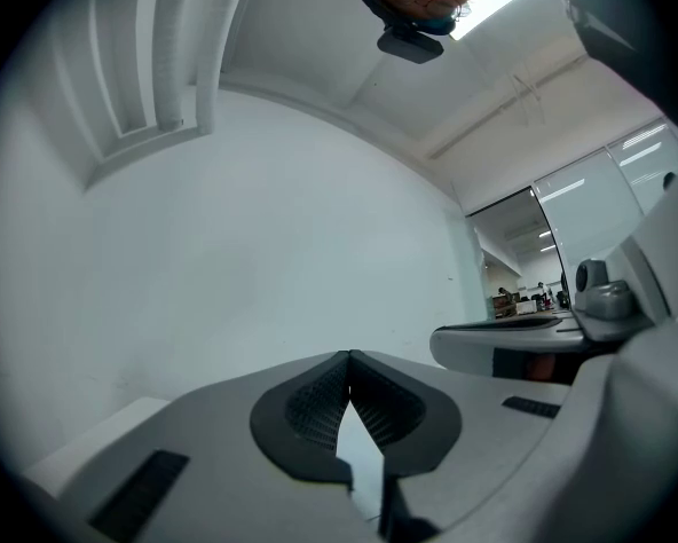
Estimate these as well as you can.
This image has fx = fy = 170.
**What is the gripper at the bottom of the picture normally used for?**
It is used for grasping and holding objects.

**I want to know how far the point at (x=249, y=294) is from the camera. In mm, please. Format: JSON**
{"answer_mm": 565}

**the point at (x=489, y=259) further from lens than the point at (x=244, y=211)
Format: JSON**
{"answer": true}

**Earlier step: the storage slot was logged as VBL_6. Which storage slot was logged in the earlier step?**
VBL_6

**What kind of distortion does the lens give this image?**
Strong fisheye distortion with dark corners

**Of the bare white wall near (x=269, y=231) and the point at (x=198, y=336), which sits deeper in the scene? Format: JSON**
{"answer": "bare white wall near (x=269, y=231)"}

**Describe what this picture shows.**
A wide-angle view past a grey and black gripper shows a plain white wall, a pale ceiling with pipes, and an opening on the right into another room.

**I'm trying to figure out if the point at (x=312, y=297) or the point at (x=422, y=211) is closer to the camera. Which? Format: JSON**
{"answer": "point at (x=312, y=297)"}

